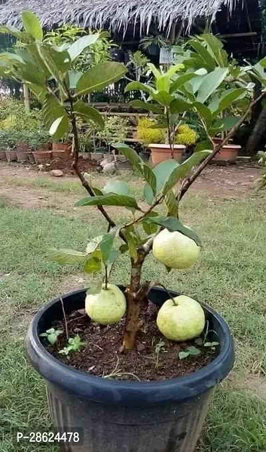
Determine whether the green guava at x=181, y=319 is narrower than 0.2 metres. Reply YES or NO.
YES

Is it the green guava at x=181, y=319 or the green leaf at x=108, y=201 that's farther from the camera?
the green guava

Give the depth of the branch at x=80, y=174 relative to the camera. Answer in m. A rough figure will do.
1.2 metres

